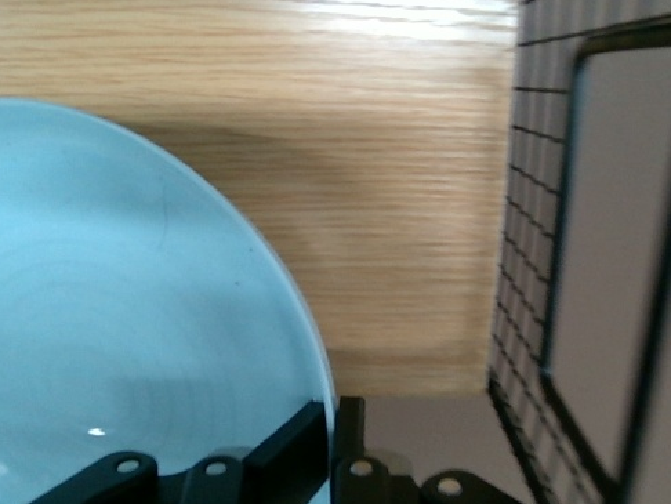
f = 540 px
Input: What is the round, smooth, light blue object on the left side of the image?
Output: It appears to be a plate or a shallow dish.
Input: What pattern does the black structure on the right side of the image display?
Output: It displays a grid pattern formed by thin crossing wires.
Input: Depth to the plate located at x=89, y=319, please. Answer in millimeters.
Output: 179
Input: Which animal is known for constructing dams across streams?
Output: The beaver.
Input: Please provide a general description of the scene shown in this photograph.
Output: A gripper with black fingers is positioned at the rim of a light blue plate. Behind the plate is a light brown surface with a wood grain, and a black wire mesh structure stands on the right side. The area beneath the mesh and beyond the edge of the wooden surface is greyish.
